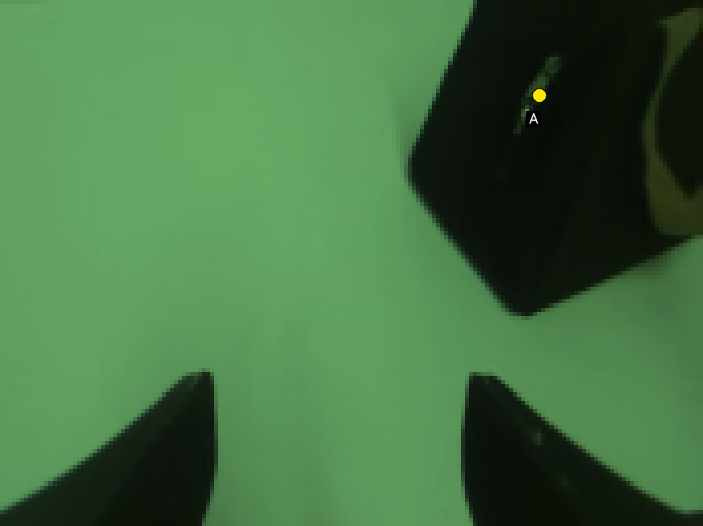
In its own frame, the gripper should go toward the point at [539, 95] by 10 cm right and 5 cm up.
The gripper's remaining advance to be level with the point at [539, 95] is 21 cm.
